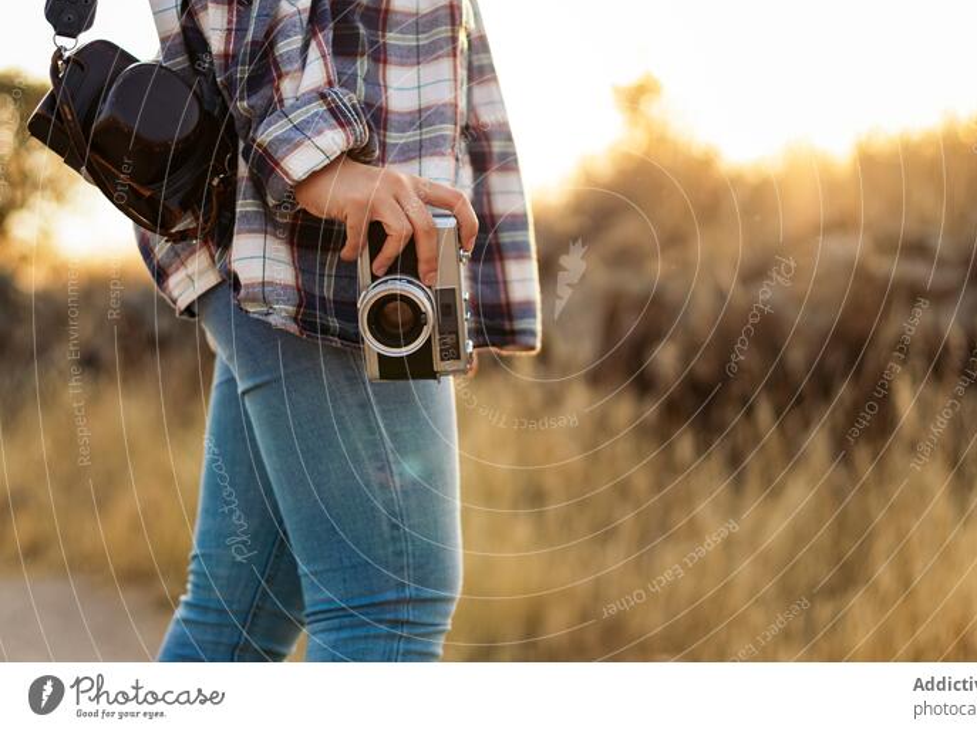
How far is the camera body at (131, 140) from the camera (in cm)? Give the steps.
Edges: (31, 114), (233, 190)
Physical size ~ 21.3 cm
Size in the image = sqrt((233 - 31)**2 + (190 - 114)**2) = 216 px
Focal length ~ 1090 px
Depth = focal length * physical size / size in the image = 1090 * 21.3 / 216 = 107.5 cm
